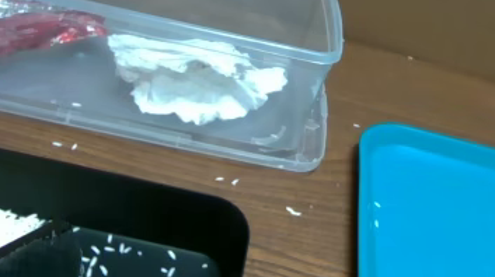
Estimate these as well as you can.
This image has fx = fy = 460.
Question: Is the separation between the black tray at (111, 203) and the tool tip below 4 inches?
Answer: nope

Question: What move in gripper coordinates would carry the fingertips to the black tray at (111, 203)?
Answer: 4.3 inches left, 4.1 inches down, 5.4 inches forward

